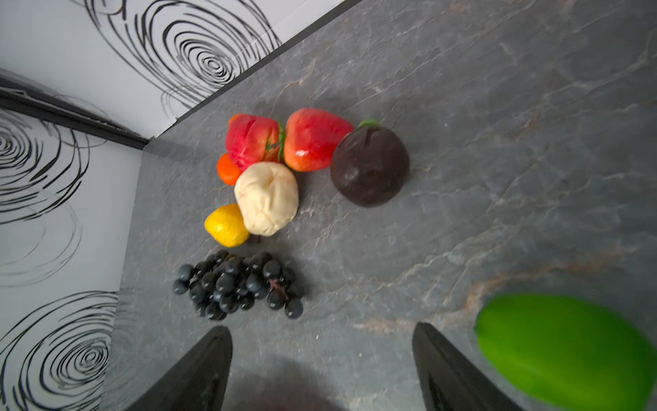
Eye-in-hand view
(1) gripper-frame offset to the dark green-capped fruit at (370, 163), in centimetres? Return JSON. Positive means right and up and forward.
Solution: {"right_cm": 3.4, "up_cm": 3.9, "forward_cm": 9.7}
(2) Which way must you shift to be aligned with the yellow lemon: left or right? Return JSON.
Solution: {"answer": "left"}
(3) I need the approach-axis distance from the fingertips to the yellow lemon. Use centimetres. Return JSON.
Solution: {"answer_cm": 17.1}
